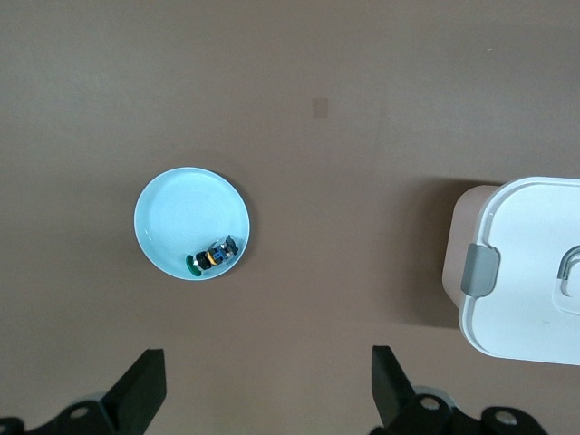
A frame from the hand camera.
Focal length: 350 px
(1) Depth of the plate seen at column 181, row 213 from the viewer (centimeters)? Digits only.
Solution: 57.0
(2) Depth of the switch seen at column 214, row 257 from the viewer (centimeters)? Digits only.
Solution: 55.8
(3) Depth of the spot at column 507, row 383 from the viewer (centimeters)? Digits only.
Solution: 62.6
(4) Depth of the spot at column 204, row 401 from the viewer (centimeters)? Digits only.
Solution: 64.2
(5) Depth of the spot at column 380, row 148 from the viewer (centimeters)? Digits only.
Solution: 54.8
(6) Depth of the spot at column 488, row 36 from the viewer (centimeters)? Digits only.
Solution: 51.3
